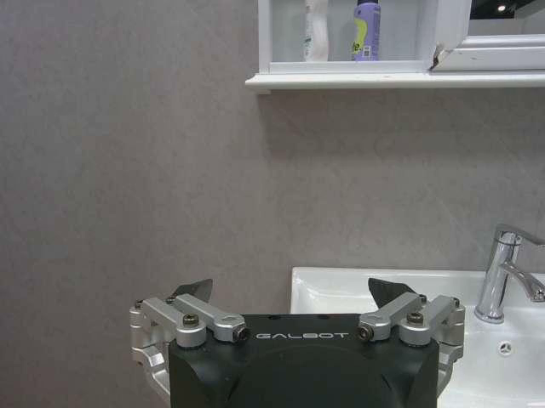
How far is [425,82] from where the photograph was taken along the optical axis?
1.723 ft

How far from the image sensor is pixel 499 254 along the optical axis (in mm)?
615

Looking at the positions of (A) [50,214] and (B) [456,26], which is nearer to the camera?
(B) [456,26]

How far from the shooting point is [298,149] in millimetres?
684

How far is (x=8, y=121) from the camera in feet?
2.371

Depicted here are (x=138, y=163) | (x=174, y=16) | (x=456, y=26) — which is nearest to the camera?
(x=456, y=26)

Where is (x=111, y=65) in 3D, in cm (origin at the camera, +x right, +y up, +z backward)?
(-32.9, 28.9, -67.6)

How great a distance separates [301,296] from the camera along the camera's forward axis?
690mm

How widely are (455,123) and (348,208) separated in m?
0.262

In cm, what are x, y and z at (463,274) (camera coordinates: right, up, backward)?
(40.1, -14.2, -70.5)

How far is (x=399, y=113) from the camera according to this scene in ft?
2.134

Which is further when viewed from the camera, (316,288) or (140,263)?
(140,263)

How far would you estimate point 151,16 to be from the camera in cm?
64.7

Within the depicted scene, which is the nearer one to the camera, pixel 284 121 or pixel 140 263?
pixel 284 121

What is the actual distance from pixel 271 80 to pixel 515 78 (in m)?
0.378

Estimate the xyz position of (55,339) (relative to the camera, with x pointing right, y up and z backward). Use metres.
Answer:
(-0.562, -0.340, -0.856)

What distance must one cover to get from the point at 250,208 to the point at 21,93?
0.544 metres

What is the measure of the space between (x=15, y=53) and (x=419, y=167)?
2.813ft

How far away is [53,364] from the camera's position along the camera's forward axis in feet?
2.880

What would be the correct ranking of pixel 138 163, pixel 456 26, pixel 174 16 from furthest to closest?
pixel 138 163 → pixel 174 16 → pixel 456 26

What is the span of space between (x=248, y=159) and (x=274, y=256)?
221 mm

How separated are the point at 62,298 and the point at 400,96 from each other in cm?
90.2

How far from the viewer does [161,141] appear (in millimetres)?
706
